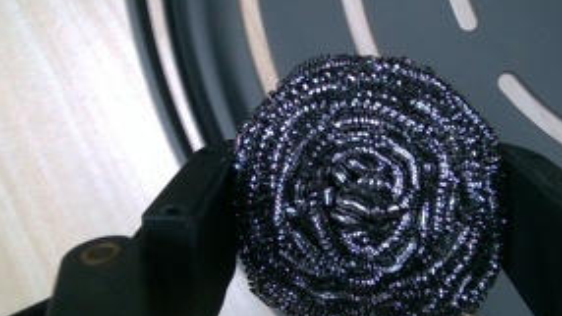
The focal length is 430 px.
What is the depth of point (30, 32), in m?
0.178
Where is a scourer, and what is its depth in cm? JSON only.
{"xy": [370, 214], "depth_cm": 8.1}
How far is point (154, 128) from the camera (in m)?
0.174
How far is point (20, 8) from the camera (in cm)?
17.9
